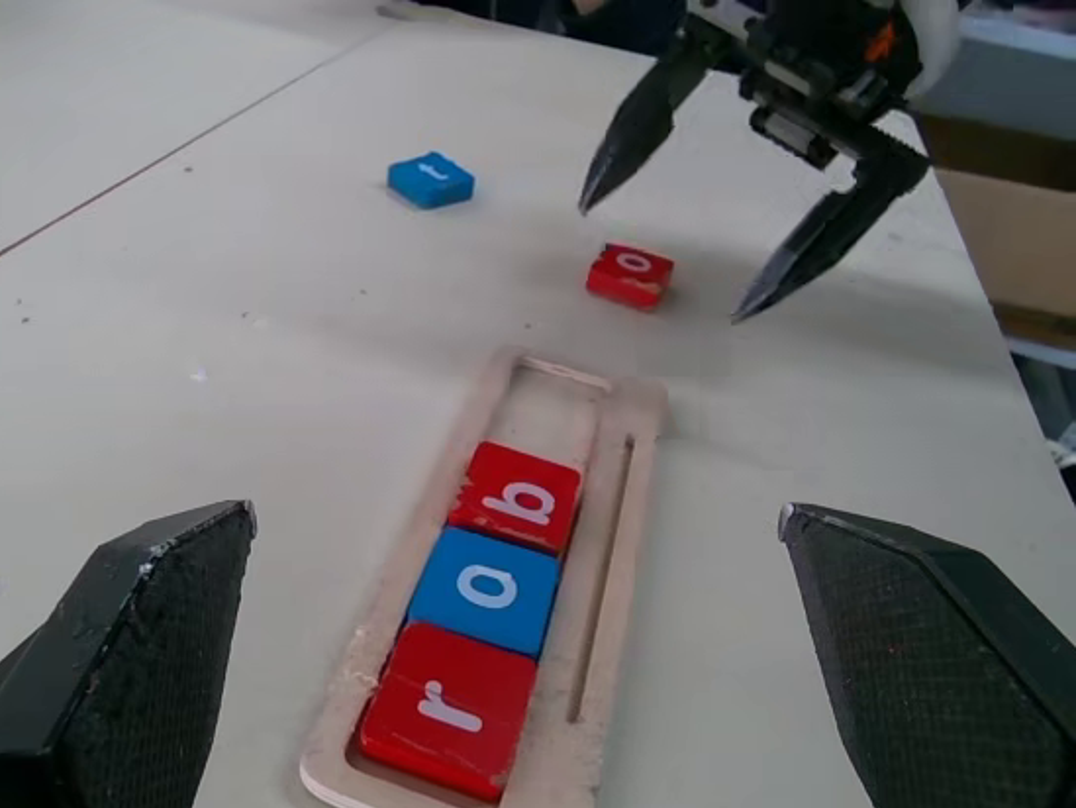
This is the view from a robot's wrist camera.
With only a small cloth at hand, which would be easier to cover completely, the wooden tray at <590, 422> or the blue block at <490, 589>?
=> the blue block
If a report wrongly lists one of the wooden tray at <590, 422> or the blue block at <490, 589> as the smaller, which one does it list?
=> the wooden tray
